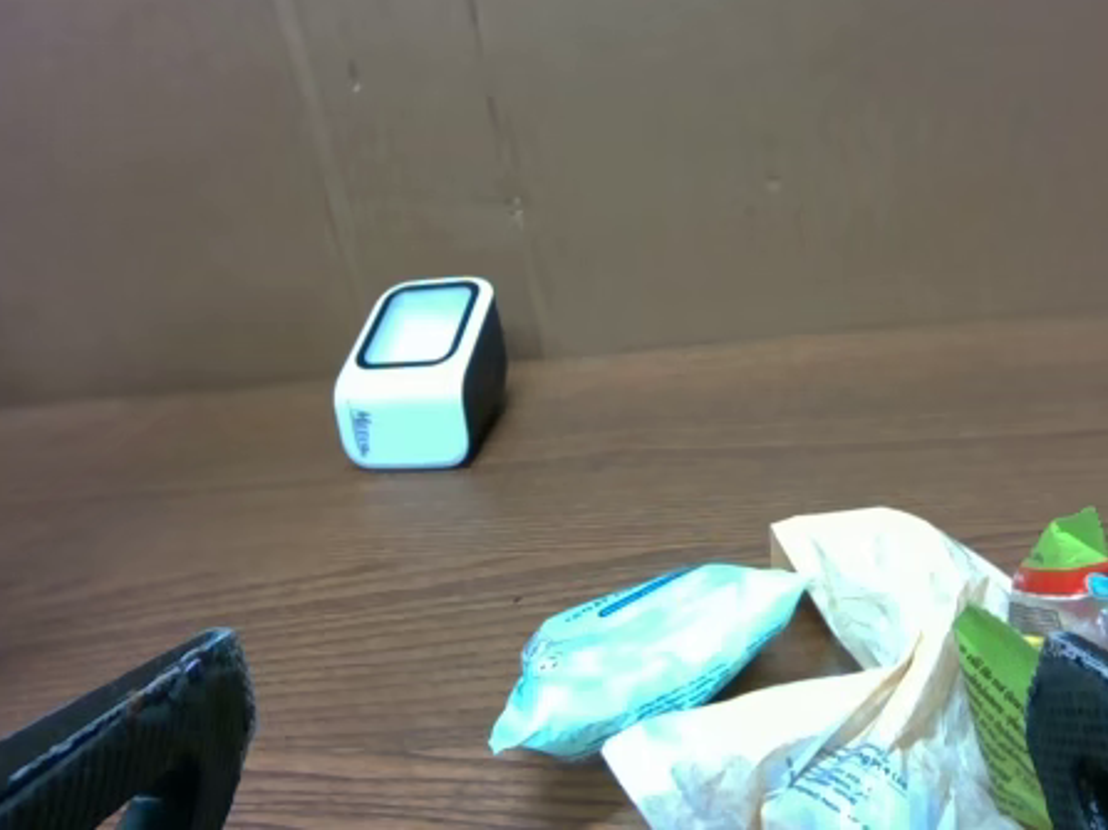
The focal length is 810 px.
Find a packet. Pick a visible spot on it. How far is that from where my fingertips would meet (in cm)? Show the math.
Where the fingertips would meet: pixel (633, 675), depth ~ 9.5 cm
Packet: pixel (638, 652), depth ~ 28.7 cm
Forward = object depth - fingertip depth = 28.7 - 9.5 = 19.2 cm
Right of the fingertips ~ 0.1 cm
Down from the fingertips ~ 6.2 cm
Distance = sqrt(forward**2 + right**2 + down**2) = sqrt(19.2**2 + 0.1**2 + 6.2**2) = 20.2 cm
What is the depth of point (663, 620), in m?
0.297
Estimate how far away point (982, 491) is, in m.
0.417
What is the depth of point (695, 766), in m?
0.240
